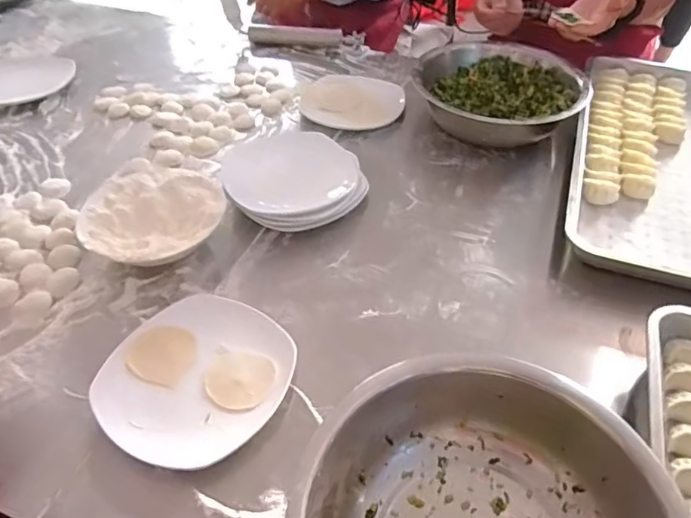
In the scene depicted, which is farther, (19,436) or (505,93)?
(505,93)

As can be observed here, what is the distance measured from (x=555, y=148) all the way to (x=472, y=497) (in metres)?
0.60

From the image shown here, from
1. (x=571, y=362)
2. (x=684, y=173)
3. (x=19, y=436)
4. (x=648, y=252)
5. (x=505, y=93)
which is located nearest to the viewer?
(x=19, y=436)

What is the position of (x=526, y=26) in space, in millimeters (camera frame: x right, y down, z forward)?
(397, -509, 1126)

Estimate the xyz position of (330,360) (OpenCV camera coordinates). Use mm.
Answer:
(-16, 109, 579)

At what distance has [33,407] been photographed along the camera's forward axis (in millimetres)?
538

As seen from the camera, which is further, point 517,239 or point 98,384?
point 517,239

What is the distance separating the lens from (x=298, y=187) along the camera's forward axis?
2.357 ft

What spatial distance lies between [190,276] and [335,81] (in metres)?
0.48

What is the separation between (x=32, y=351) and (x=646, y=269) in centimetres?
70.5

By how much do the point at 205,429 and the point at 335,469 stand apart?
0.15m

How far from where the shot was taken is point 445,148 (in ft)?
2.82

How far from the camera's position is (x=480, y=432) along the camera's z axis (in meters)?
0.50

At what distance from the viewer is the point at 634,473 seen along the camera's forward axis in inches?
16.72

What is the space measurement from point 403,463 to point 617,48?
1.04m

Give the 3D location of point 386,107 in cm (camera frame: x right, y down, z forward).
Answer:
(7.2, -26.5, 91.4)

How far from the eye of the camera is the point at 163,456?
0.50 m

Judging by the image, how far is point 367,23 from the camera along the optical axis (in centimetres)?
123.2

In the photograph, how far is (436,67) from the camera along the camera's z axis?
0.92m

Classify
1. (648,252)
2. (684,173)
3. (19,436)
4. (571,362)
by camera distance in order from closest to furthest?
(19,436)
(571,362)
(648,252)
(684,173)

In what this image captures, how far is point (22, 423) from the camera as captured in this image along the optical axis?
527mm

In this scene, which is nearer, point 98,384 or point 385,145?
point 98,384

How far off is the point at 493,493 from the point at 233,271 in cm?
39.0
